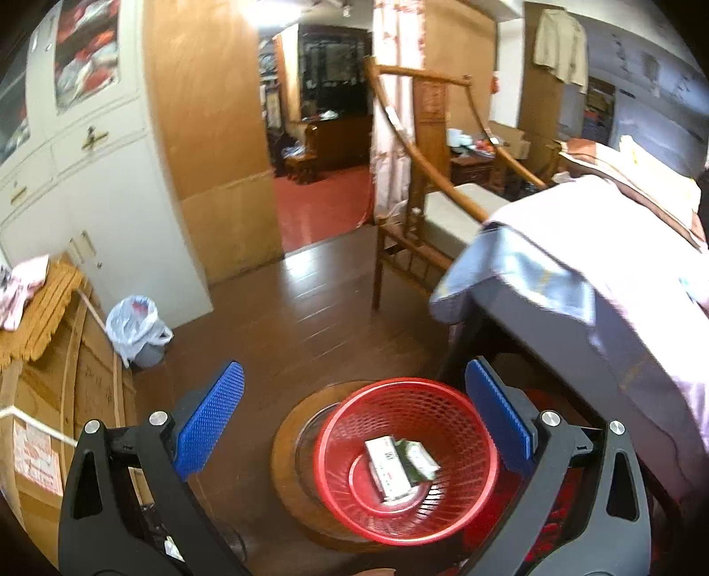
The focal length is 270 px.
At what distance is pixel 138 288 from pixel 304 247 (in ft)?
3.274

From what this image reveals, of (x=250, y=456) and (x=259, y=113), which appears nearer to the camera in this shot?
(x=250, y=456)

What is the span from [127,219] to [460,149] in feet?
6.957

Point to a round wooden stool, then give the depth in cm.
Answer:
[288, 465], 37.9 cm

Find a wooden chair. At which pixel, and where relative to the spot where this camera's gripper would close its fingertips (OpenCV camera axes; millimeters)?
(421,213), offset (192, -239, 625)

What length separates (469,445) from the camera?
0.285 m

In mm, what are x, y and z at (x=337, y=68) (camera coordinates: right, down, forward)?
(-245, -2951, 2866)

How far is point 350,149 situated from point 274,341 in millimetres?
2818

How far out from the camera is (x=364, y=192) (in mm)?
2529

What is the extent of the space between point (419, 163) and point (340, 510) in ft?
2.405

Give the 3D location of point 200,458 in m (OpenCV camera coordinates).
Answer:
(-0.049, 0.055, 0.063)

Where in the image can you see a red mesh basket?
(355, 470)

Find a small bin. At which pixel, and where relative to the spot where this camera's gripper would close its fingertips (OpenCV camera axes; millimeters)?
[135,328], offset (-876, 143, 688)

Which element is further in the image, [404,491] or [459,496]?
[404,491]

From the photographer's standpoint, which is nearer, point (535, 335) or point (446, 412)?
point (535, 335)

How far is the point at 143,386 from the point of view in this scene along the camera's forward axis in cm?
82.1

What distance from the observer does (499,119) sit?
202.9 cm

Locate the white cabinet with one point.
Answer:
(89,177)

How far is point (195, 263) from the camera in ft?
3.530

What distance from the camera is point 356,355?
1031mm

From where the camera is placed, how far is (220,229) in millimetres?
1353

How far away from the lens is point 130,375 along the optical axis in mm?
803
